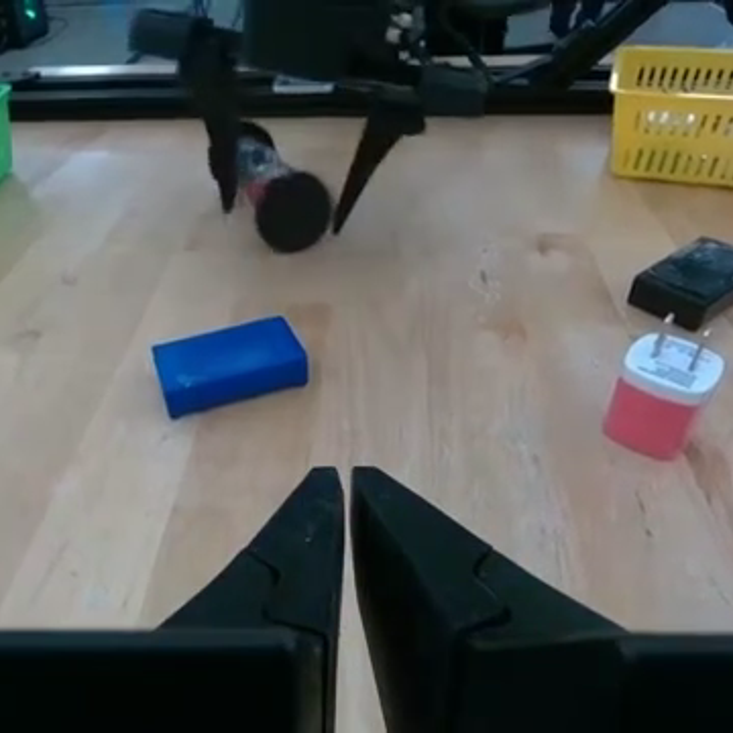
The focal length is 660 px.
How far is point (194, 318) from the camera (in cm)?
33.3
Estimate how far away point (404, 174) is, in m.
0.452
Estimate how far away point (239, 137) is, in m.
0.365
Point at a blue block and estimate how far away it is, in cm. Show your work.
Pixel: (239, 363)
Opposite edges: (161, 383), (301, 346)
Apparent span = sqrt((301 - 161)**2 + (383 - 346)**2) = 145 px
True span ~ 6.0 cm
Depth = focal length * true span / apparent span = 660 * 6.0 / 145 = 27.3 cm
